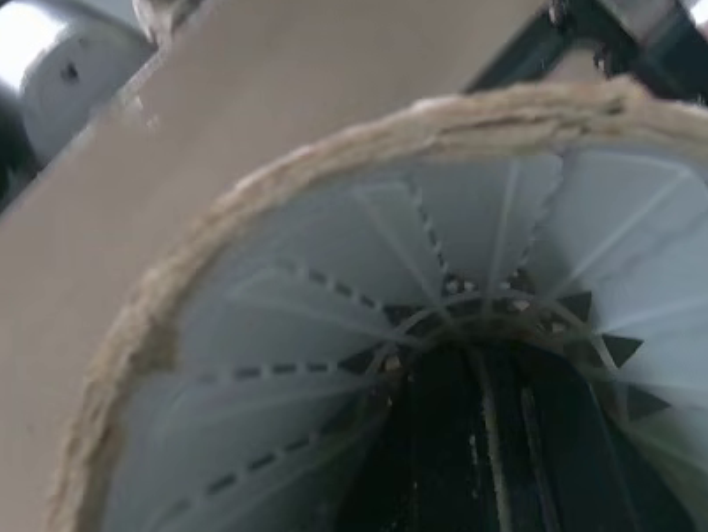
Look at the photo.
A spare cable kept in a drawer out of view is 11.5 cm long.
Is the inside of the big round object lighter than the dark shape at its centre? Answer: Yes, its inside is pale grey-white, lighter than the dark shape.
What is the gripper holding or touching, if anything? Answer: Nothing I can clearly make out
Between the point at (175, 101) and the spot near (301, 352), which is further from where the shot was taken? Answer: The point at (175, 101)
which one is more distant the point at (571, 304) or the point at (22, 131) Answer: The point at (22, 131)
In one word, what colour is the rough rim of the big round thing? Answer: Tan
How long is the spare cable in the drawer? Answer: The spare cable is 11.5 cm long.
